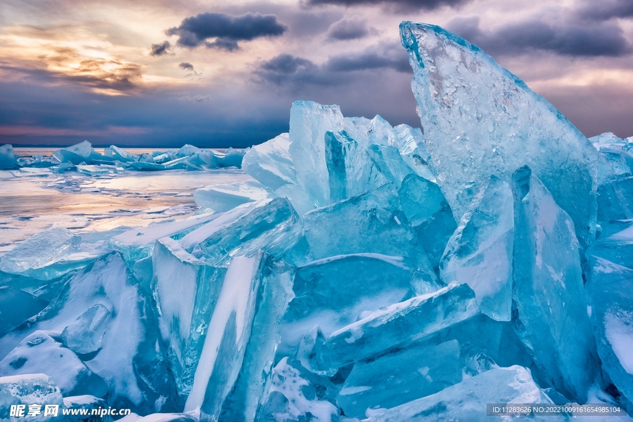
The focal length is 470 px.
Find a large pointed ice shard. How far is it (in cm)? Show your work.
Location: (550, 290)
Edge pixels: (525, 166), (573, 398)
Size in pixels = sqrt((573 - 525)**2 + (398 - 166)**2) = 237 px
Actual size ~ 100.0 cm
Distance = focal length * actual size / size in pixels = 470 * 100.0 / 237 = 198.3 cm
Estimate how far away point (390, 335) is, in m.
1.883
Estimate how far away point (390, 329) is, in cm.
187.9
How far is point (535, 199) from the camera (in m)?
2.047
